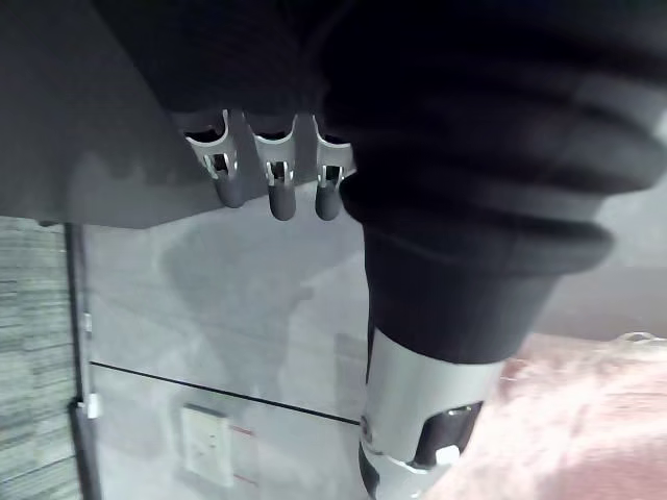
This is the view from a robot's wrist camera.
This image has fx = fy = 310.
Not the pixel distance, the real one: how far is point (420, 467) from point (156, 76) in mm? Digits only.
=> 118
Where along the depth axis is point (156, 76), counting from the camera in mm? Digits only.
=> 71
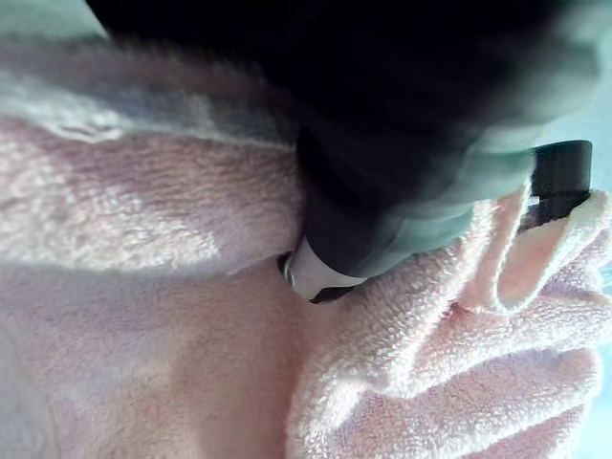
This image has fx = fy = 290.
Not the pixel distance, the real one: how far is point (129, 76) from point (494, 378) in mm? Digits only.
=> 155
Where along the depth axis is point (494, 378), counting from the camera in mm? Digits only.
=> 112
